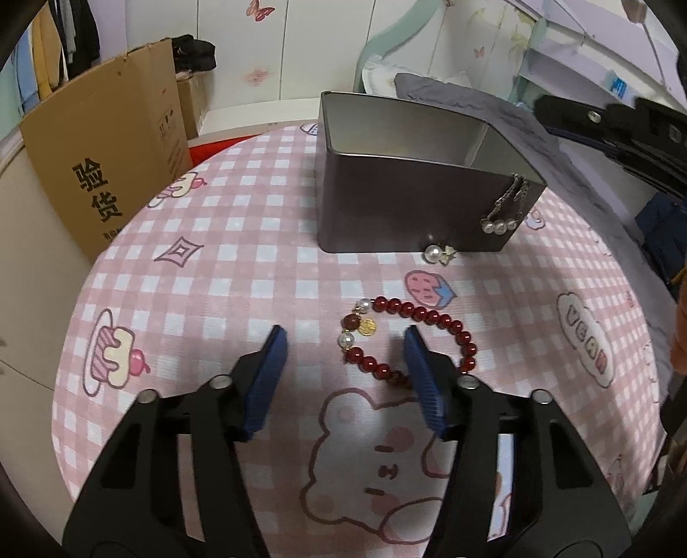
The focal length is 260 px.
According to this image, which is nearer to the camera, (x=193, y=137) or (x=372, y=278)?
(x=372, y=278)

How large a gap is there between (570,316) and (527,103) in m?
1.96

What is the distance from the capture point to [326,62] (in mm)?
1005

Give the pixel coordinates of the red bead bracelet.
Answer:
(407, 310)

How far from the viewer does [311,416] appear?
0.339 ft

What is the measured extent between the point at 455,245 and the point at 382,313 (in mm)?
74

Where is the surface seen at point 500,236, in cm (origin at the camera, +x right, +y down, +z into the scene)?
(11.0, -2.0, 16.7)

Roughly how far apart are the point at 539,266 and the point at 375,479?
19.7 cm

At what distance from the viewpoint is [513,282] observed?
164mm

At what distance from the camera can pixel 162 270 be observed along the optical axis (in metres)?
0.13

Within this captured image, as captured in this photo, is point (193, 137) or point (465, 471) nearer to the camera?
point (465, 471)

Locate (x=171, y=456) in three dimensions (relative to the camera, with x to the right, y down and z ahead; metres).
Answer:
(-0.051, 0.056, 0.050)

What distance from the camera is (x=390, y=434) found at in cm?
10.2

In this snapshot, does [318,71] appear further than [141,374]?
Yes

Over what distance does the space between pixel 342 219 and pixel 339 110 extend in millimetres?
94

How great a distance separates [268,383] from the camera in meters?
0.09

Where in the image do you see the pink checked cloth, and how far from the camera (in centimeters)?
[215, 279], 13.8 centimeters

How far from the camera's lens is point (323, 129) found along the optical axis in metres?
0.13

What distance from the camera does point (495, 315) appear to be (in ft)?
0.48
